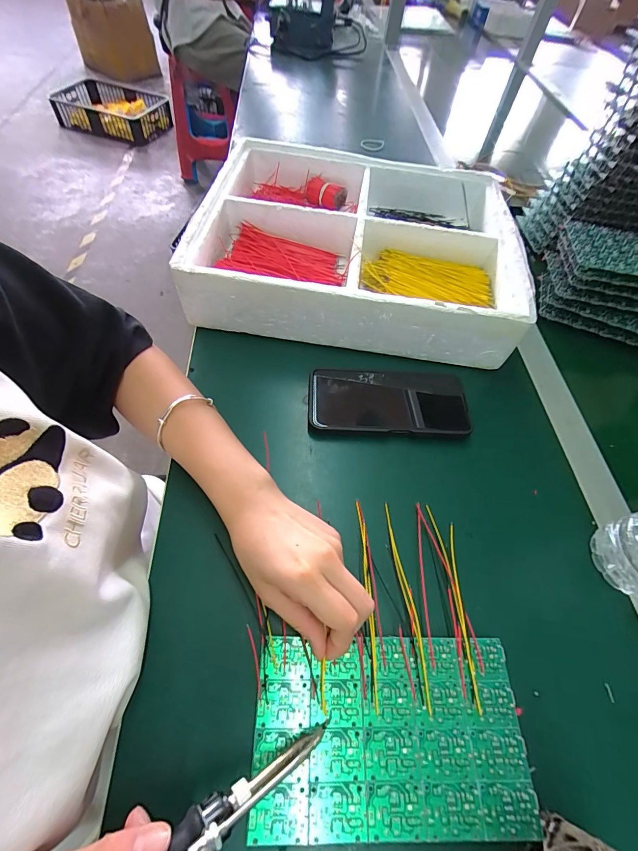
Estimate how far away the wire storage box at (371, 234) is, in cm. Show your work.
Edge pixels: (170, 260), (537, 313)
Physical span ≈ 48.8 cm
Span in pixels = √((537 - 170)² + (313 - 260)²) = 371 px
Focal length ≈ 360 px
Distance = focal length × physical span / span in pixels = 360 × 48.8 / 371 = 47.4 cm
